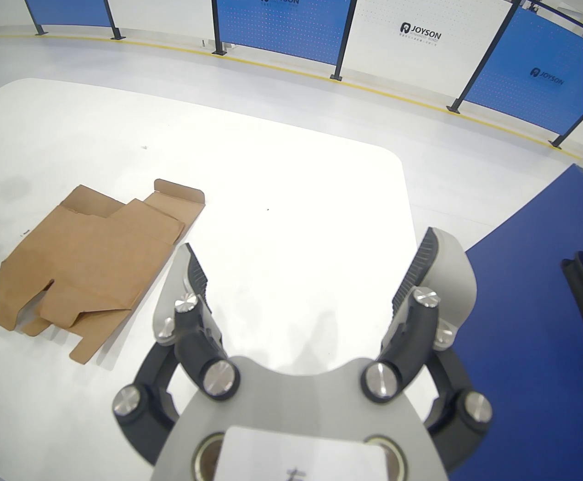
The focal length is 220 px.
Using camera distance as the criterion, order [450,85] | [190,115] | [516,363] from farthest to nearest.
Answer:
[450,85] → [190,115] → [516,363]

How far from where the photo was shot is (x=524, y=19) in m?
1.59

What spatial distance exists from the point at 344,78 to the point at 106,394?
3.25 m

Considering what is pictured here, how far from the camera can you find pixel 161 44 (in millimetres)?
2588

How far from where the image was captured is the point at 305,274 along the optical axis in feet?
0.90

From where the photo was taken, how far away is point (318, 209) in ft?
1.12

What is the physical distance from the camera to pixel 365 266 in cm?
29.1

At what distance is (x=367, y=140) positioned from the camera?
6.034ft

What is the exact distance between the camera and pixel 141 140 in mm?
385

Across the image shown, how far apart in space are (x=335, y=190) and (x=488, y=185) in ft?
6.88

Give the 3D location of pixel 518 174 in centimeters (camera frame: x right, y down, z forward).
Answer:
(215.3, -61.9, 187.2)

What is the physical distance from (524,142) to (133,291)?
378.5cm

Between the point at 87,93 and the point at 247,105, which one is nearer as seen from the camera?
the point at 87,93

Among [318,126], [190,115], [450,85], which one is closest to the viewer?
[190,115]

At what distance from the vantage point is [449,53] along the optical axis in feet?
6.64

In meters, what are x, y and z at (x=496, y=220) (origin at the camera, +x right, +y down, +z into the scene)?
(1.473, -0.144, 1.461)

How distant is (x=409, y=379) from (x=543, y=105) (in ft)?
12.46

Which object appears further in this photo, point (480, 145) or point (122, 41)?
point (122, 41)

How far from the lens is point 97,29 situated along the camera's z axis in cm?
255.9

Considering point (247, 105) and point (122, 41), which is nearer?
point (247, 105)

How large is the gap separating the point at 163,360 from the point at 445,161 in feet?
7.75

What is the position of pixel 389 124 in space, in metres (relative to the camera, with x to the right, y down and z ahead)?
(0.991, -1.154, 2.058)

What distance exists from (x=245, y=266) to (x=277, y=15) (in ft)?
10.27
